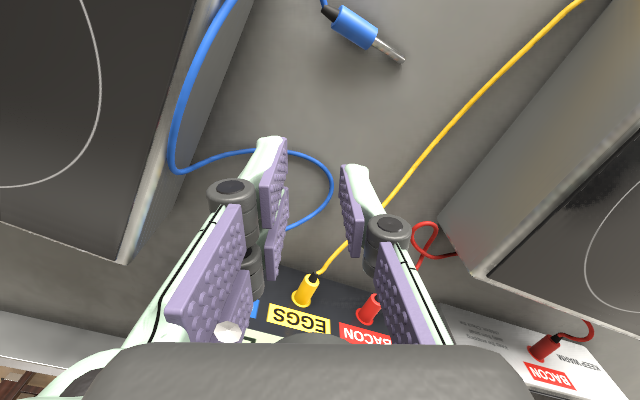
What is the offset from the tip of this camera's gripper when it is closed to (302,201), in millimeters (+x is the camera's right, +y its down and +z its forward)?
(-14, 2, 145)

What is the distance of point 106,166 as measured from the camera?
167 mm

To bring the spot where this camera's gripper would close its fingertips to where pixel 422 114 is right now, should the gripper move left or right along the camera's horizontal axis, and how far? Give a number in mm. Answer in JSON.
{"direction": "right", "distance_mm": 85}

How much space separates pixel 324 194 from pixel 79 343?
35.6 centimetres

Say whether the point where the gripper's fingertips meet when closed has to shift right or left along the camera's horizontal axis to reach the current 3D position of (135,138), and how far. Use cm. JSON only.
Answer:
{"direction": "left", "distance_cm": 9.6}

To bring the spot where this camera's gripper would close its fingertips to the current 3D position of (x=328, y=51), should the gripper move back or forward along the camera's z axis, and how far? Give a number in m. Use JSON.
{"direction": "forward", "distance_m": 0.079}

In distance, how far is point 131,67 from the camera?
0.460 feet

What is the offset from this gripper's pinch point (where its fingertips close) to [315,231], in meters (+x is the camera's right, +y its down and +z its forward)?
(-0.002, 0.032, 0.163)

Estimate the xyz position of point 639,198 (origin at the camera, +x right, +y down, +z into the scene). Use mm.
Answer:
(196, -1, 180)

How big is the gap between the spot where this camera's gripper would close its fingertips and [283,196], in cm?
1.7

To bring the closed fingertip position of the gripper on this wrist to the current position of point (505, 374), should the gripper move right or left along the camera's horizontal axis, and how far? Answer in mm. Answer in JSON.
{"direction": "right", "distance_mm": 16}

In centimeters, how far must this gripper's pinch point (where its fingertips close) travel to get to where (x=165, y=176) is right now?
11.3

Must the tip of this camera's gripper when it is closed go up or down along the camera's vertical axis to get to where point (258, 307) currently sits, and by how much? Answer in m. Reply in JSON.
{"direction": "down", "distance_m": 0.096}

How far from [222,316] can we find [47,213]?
17.5cm

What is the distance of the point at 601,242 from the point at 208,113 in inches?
11.46

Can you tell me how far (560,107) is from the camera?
0.659 ft

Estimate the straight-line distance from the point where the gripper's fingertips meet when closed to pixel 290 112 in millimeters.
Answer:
124

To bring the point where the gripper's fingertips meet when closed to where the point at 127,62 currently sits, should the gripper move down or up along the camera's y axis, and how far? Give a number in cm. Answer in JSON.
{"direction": "up", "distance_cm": 6.4}

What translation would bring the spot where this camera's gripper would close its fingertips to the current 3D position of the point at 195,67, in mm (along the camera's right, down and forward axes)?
(-54, -60, 3)

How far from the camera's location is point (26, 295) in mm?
341
